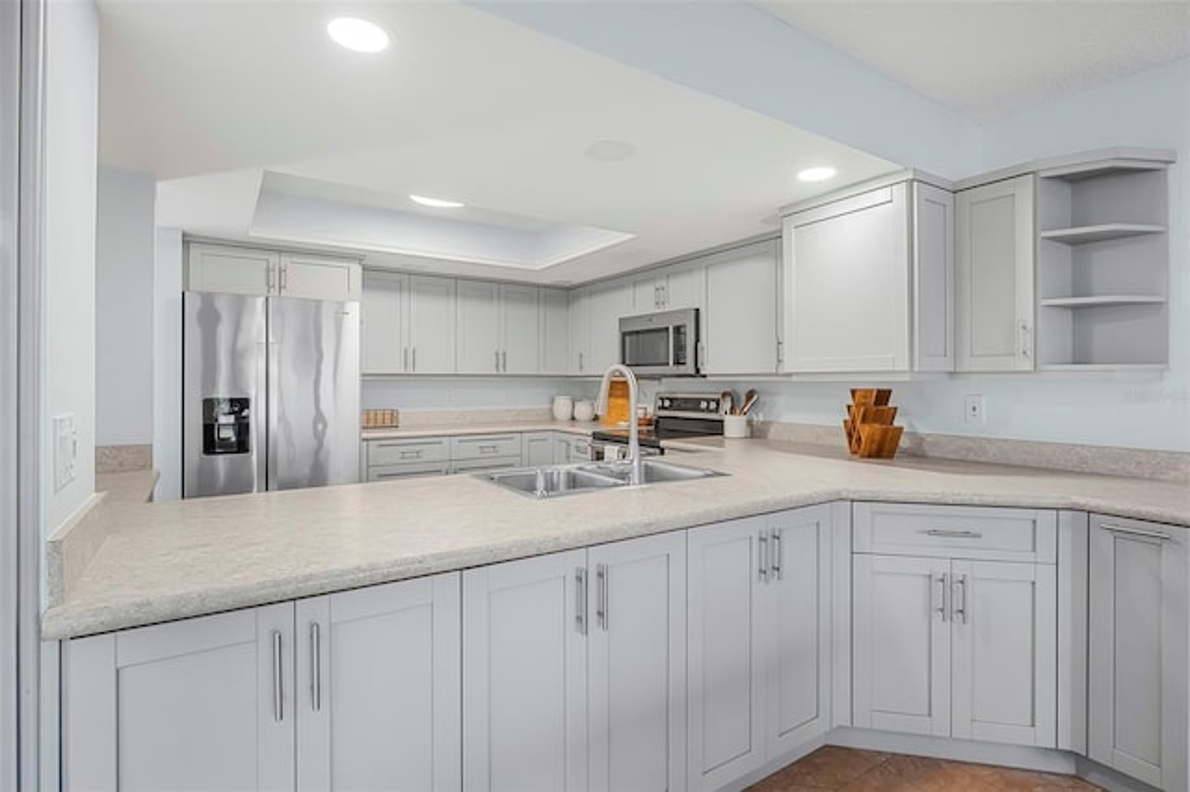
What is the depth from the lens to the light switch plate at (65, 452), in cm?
106.5
